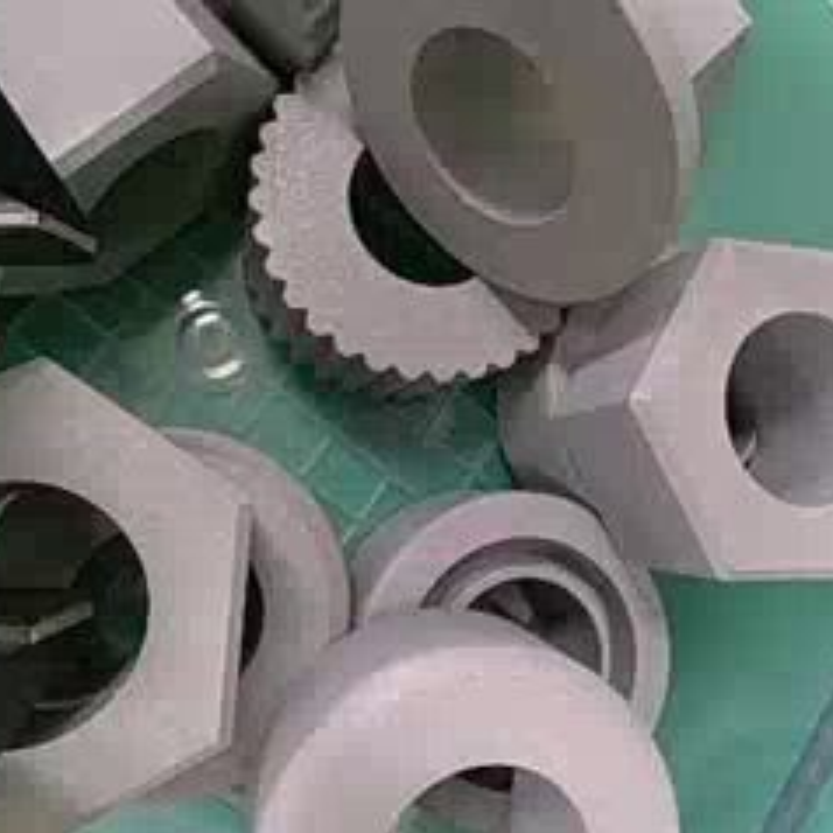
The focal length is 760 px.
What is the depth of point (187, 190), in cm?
23.4
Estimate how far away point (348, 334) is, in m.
0.21
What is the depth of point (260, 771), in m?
0.18
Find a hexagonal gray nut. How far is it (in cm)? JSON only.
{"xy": [729, 488], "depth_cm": 18.5}
